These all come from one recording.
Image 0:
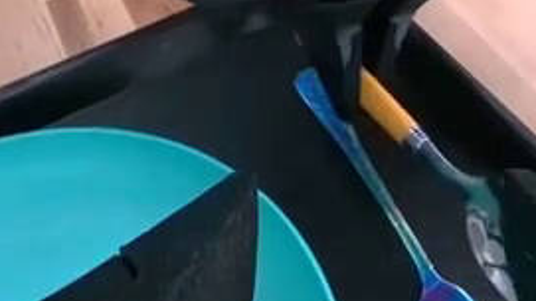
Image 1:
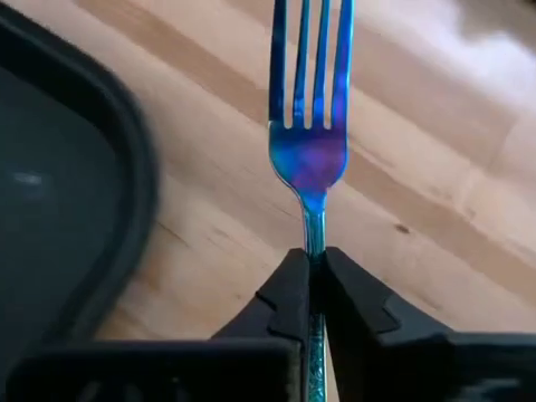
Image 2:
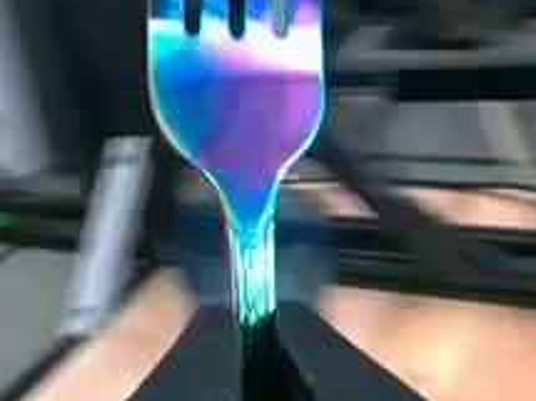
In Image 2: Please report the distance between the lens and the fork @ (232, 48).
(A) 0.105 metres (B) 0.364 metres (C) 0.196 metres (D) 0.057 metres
A
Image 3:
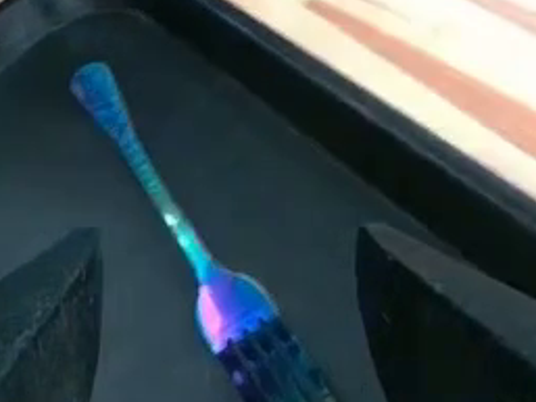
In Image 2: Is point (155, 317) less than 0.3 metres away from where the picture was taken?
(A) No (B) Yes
A
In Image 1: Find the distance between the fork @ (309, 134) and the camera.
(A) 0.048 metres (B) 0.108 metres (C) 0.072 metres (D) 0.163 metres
B
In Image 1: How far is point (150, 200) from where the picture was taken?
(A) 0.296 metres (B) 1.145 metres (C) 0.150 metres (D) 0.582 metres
C
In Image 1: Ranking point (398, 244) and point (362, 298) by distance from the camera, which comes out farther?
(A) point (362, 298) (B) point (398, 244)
B
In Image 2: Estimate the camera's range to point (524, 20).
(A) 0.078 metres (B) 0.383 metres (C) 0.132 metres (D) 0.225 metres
D
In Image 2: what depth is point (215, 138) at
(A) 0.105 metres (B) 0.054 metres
A
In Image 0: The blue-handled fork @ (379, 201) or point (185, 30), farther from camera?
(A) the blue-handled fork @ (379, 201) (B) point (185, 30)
B
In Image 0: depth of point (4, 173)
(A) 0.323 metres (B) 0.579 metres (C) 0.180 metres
A
